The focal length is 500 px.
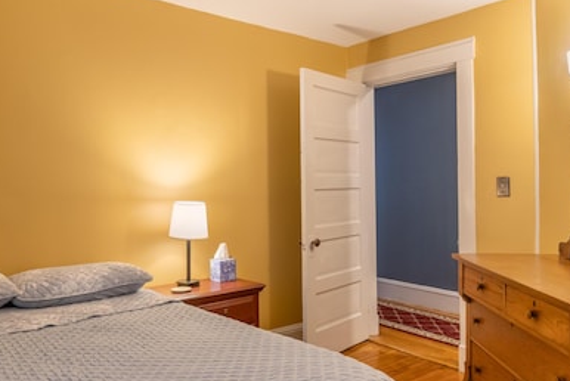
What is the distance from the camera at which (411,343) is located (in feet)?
12.9

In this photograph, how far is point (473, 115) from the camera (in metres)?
3.38

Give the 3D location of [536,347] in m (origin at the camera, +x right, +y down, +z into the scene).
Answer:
(0.91, 0.57, 1.78)

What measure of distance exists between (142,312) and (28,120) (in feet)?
4.19

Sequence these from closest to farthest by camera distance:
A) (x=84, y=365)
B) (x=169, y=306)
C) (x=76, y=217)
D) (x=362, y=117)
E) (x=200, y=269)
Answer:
1. (x=84, y=365)
2. (x=169, y=306)
3. (x=76, y=217)
4. (x=200, y=269)
5. (x=362, y=117)

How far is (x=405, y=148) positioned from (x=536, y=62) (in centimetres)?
241

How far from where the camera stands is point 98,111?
2897 millimetres

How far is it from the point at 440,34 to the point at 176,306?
2.59 m

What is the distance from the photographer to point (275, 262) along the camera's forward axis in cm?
373

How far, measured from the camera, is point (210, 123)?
3.41m

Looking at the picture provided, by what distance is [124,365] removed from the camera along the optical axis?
4.75 ft

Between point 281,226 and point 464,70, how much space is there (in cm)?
166

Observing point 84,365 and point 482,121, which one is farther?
point 482,121

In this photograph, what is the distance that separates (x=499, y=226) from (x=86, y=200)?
2538 mm

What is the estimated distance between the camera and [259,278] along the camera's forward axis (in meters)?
3.62

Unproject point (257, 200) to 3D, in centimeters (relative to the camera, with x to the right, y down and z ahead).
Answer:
(-20, 8, 365)

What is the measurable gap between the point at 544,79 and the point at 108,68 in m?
2.50

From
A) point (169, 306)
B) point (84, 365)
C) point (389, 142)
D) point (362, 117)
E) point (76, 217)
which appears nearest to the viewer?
point (84, 365)

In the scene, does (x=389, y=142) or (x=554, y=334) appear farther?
(x=389, y=142)

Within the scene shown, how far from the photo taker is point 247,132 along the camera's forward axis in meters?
3.62

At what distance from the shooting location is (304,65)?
3.95 metres

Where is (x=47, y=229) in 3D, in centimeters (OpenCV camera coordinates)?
(-129, 22, 268)

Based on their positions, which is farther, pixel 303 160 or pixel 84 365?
pixel 303 160
